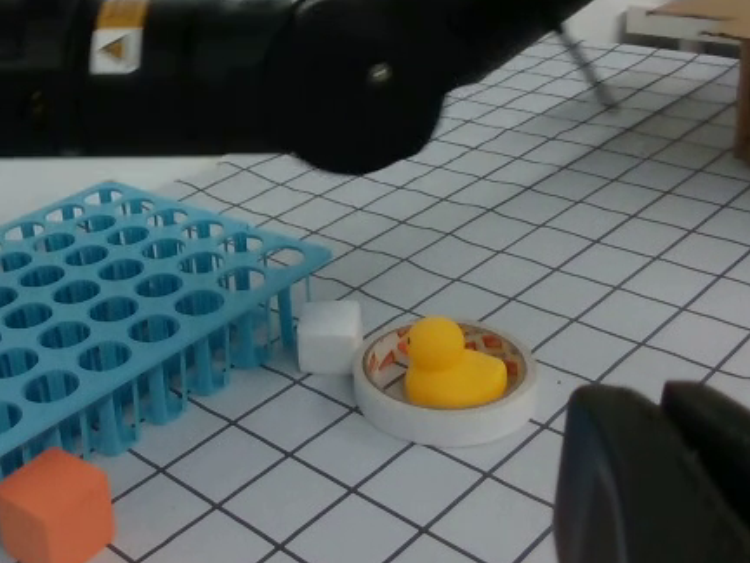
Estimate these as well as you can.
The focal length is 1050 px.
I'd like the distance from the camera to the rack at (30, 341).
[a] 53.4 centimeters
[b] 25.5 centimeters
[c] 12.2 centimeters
[a] 53.4 centimeters
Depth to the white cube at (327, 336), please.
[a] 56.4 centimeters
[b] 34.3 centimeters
[a] 56.4 centimeters
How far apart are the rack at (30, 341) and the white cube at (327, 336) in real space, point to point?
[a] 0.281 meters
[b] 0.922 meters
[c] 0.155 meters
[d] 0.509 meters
[c] 0.155 meters
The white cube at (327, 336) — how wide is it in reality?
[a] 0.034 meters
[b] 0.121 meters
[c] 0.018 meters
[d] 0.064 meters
[a] 0.034 meters
